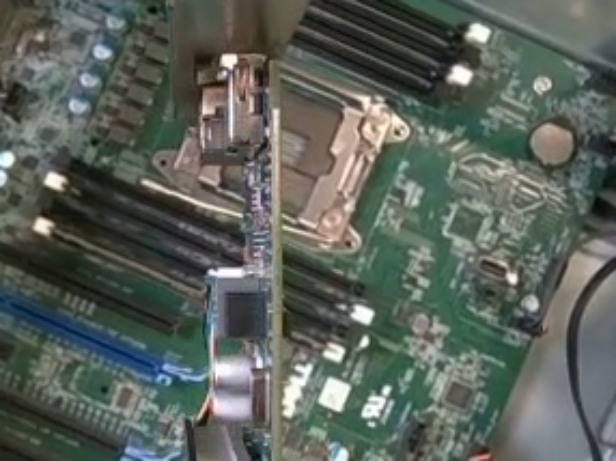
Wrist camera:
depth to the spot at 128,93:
38 cm.
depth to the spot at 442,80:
39 cm.
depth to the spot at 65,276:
37 cm.
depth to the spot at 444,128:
41 cm.
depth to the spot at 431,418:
40 cm.
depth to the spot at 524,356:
41 cm.
